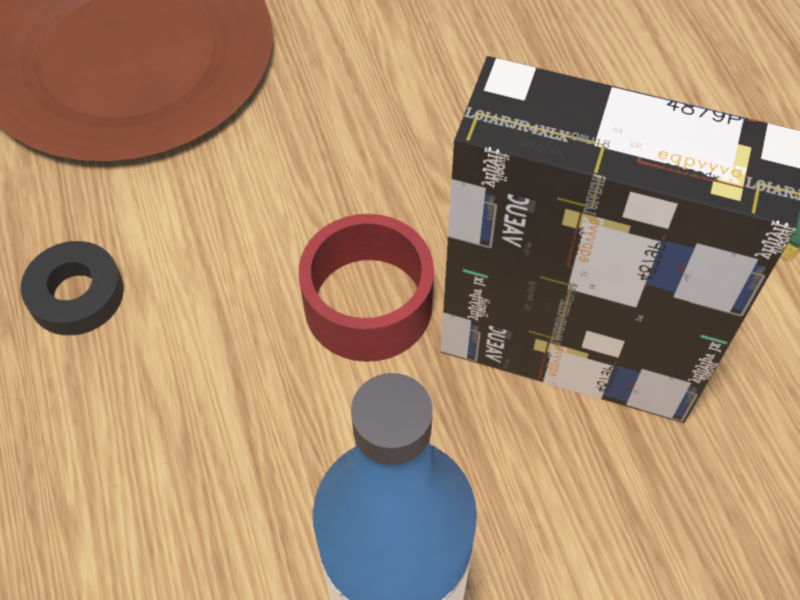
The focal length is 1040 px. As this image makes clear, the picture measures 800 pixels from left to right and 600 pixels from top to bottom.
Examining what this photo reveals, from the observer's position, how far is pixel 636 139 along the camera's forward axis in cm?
52.6

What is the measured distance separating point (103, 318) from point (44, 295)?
0.044m

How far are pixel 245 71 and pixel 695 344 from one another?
436 mm

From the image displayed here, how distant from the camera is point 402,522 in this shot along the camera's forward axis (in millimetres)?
432

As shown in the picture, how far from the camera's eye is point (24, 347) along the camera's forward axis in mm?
734

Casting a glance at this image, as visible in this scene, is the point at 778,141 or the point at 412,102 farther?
the point at 412,102

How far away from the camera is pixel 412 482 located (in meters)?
0.408

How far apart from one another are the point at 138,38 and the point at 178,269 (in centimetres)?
23.6

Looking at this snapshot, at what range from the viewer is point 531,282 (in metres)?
0.615

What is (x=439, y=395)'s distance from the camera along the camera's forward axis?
71.3 centimetres

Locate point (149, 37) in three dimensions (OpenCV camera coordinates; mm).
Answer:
(-212, -222, 879)

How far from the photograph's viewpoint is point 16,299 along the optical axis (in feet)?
2.473

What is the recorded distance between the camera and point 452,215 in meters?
0.584

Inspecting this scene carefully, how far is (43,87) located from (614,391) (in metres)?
0.519

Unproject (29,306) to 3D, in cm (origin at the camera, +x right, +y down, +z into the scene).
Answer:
(-26.0, 0.5, 72.9)

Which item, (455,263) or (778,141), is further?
(455,263)

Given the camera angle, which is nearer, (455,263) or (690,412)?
(455,263)

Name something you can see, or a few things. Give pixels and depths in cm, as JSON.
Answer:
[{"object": "bottle", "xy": [394, 503], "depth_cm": 42.1}, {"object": "box", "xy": [609, 234], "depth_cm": 55.2}]
